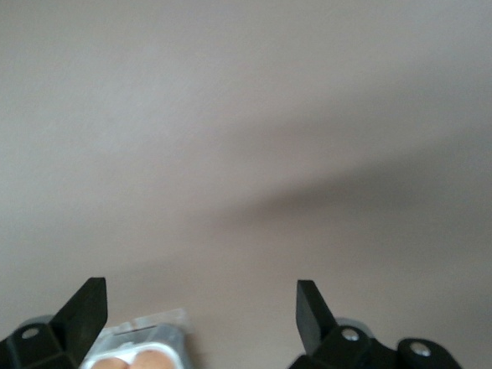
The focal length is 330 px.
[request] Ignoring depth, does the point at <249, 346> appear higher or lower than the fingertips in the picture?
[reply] Lower.
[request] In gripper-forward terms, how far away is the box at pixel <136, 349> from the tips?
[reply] 5.4 inches.
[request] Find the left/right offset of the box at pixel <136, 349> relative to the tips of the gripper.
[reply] Left 3.0 inches.
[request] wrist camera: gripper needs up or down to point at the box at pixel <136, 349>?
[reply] Down.
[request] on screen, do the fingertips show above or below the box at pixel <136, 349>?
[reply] Above.
